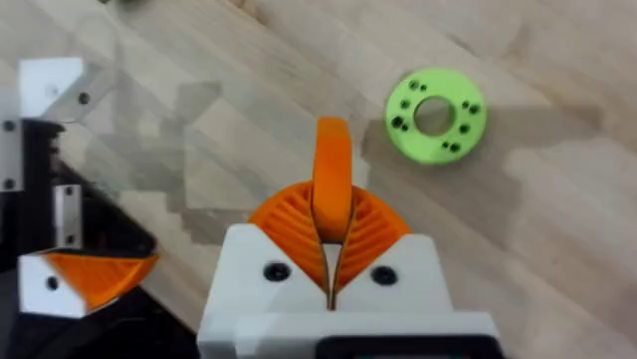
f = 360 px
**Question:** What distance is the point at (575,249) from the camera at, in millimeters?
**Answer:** 335 millimeters

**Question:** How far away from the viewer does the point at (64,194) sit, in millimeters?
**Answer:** 295 millimeters

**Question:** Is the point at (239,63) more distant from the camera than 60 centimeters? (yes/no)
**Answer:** no

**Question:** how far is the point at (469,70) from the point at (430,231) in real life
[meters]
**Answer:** 0.161 meters

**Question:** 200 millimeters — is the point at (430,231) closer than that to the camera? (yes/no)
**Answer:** no

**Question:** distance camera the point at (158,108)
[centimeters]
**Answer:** 43.2 centimeters

